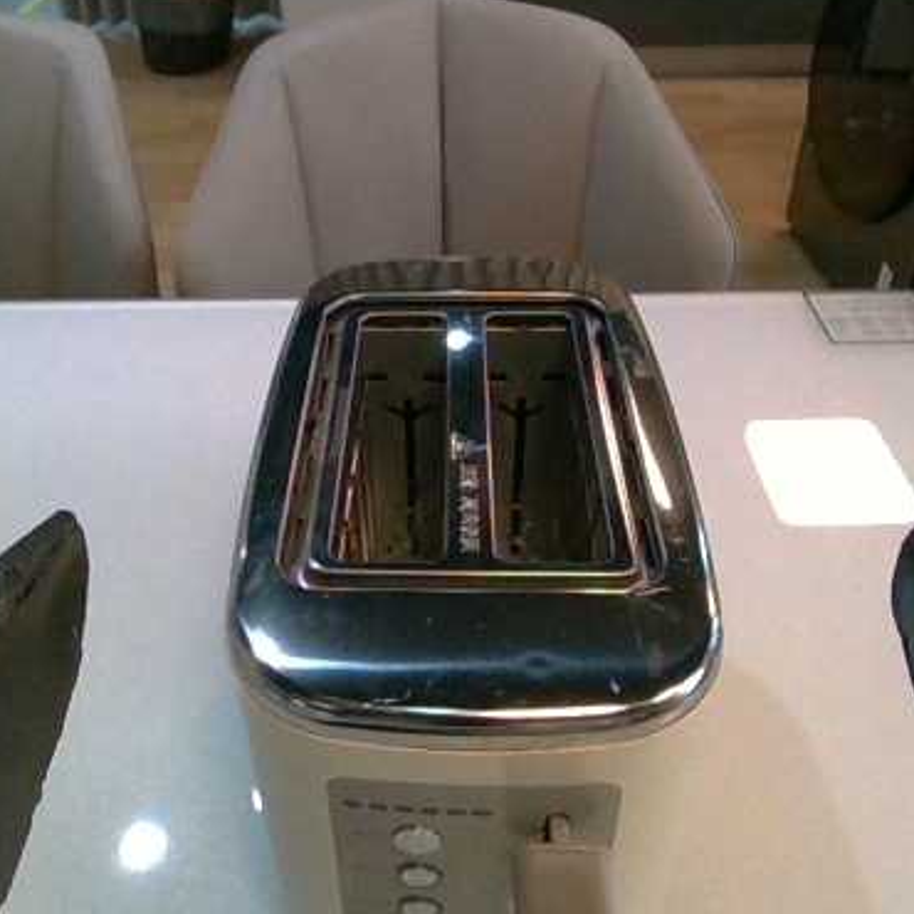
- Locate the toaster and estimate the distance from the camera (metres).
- (470, 579), 0.292 metres
